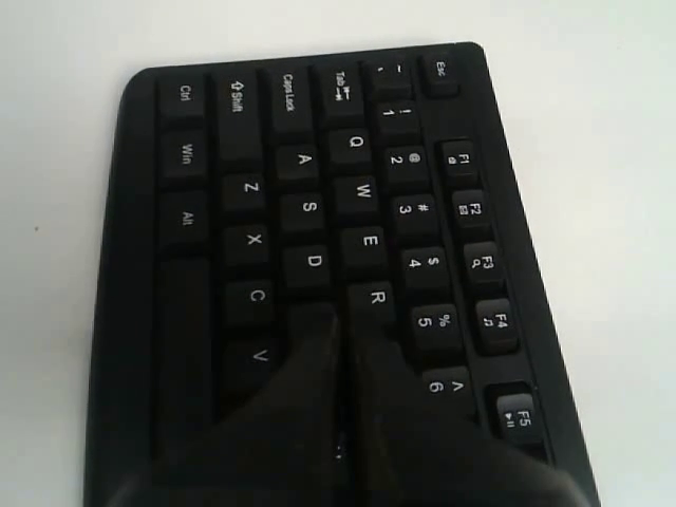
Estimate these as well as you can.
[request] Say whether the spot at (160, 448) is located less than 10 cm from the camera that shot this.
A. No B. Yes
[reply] A. No
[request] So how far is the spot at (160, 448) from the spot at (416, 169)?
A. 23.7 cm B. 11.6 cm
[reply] B. 11.6 cm
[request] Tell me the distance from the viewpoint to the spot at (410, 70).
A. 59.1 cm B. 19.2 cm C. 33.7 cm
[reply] B. 19.2 cm
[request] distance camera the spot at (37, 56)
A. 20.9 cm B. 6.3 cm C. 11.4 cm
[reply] A. 20.9 cm
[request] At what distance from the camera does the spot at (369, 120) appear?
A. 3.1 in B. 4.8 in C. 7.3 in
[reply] C. 7.3 in
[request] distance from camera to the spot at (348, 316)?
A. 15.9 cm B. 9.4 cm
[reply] A. 15.9 cm
